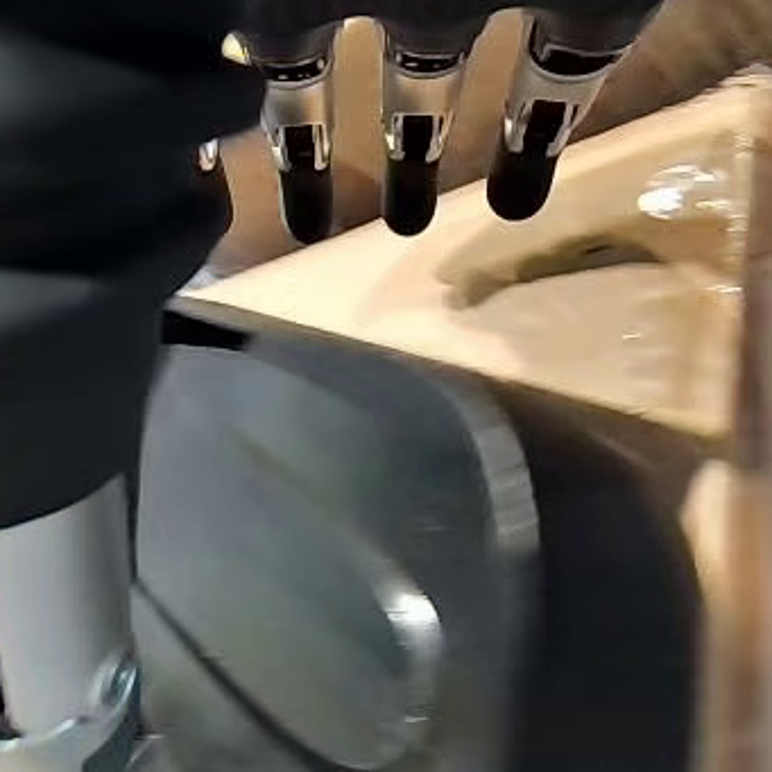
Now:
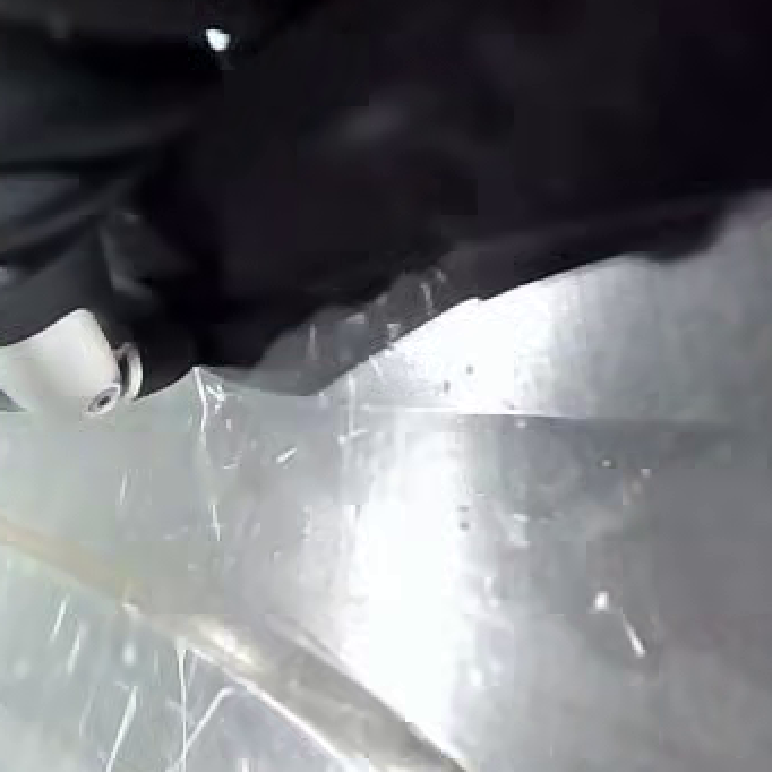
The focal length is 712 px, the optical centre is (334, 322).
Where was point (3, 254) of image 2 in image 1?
on the gripper
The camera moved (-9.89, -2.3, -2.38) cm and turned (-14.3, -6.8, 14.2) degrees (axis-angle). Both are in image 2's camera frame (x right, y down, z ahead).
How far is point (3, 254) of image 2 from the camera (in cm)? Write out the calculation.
Match in image 1: it moves with the camera, so can't triangulate
Estimated depth ≈ 10.1 cm
